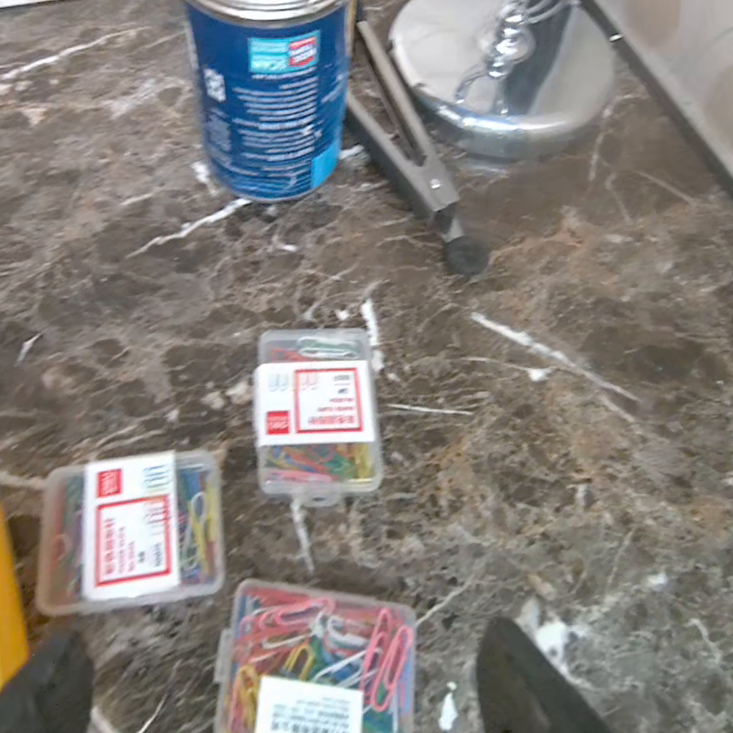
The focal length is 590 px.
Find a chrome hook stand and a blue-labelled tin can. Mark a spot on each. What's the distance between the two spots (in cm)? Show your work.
Chrome hook stand: at (500, 76), depth ~ 36.2 cm
Blue-labelled tin can: at (270, 48), depth ~ 25.7 cm
Gap in the image plane ~ 14.3 cm
Depth gap = 36.2 - 25.7 = 10.5 cm
Total distance = sqrt(gap in the image plane**2 + depth gap**2) = sqrt(14.3**2 + 10.5**2) = 17.7 cm
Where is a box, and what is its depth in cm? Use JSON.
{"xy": [315, 671], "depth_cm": 20.8}
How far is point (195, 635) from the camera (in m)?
0.232
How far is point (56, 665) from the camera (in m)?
0.084
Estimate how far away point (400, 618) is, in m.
0.217
